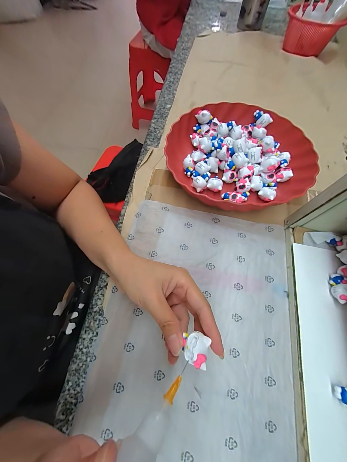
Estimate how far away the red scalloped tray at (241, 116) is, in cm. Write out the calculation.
Endpoints: (165, 156), (318, 156)
Physical size ≈ 26.8 cm
Apparent size = 318 - 165 = 153 px
Focal length ≈ 170 px
Distance from the camera = focal length * physical size / apparent size = 170 * 26.8 / 153 = 29.8 cm
